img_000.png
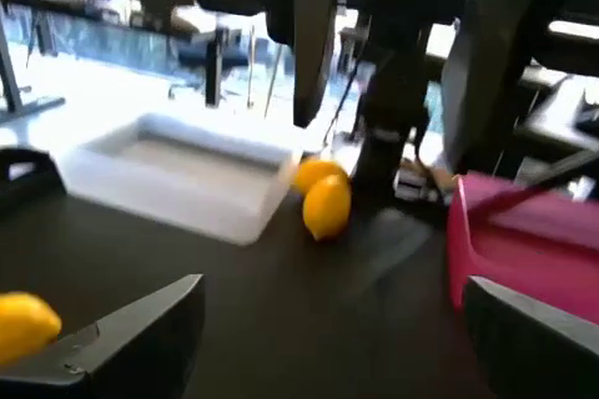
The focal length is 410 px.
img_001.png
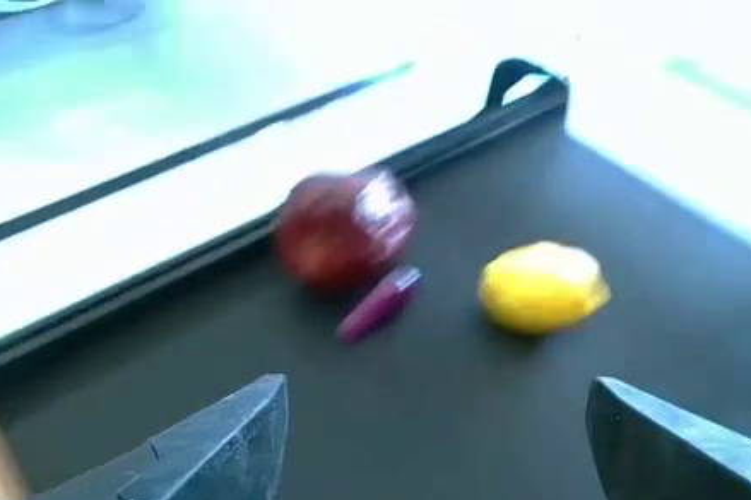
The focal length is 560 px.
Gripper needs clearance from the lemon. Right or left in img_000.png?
right
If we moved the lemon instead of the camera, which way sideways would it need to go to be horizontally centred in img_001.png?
left
